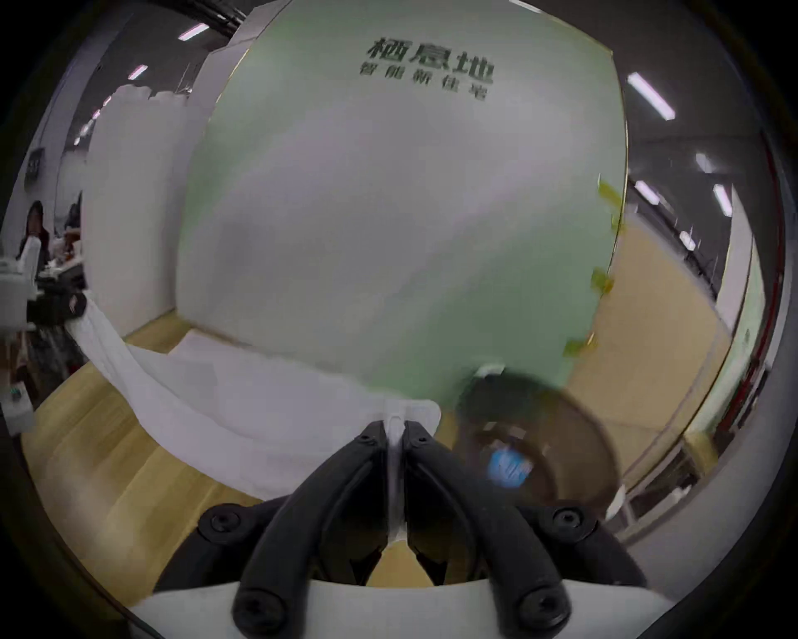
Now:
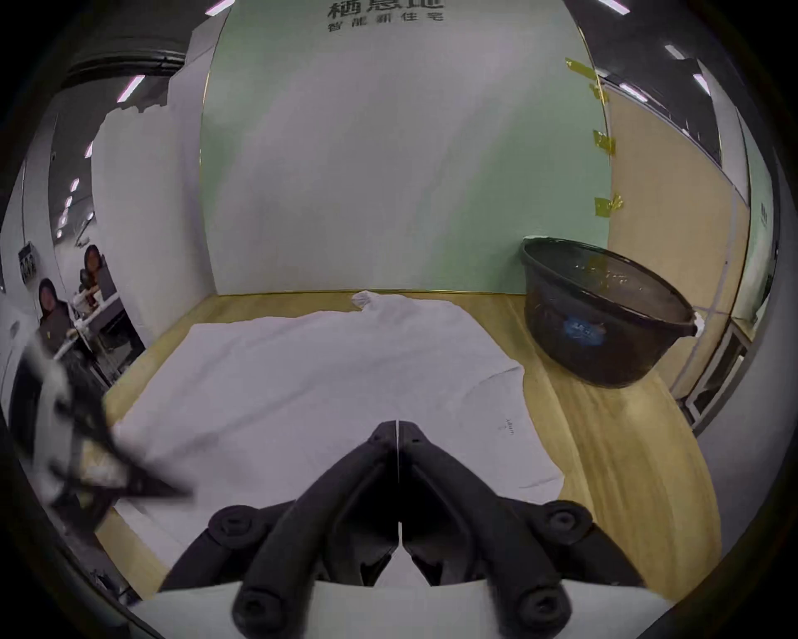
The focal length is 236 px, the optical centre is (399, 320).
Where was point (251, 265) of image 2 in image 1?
[212, 303]
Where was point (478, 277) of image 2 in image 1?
[423, 389]
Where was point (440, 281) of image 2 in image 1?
[385, 384]
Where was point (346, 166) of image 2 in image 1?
[322, 242]
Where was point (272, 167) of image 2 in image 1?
[252, 213]
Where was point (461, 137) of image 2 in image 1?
[450, 247]
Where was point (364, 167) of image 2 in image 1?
[340, 250]
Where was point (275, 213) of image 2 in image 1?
[244, 263]
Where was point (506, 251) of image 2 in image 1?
[459, 373]
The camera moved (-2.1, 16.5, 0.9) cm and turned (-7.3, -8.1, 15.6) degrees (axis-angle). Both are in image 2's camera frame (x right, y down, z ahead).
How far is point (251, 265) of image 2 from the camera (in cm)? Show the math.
In image 1: (212, 303)
Lens distortion: too large to triangulate
Depth ≈ 56.9 cm
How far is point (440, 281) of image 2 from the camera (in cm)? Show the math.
In image 1: (385, 384)
Lens distortion: small
With the camera's turn undone = (385, 384) rotated by (7.3, 8.1, -15.6) degrees = (431, 350)
Disparity in y = 350 - 281 = 69 px
Pixels from centre = 350 - 320 = 30 px
Depth = (focal length * move down - pixels from centre * move ahead) / disparity = (236 * 16.5 - 30 * 0.9) / 69 = (3894 - 27) / 69 = 3867 / 69 = 56.0 cm
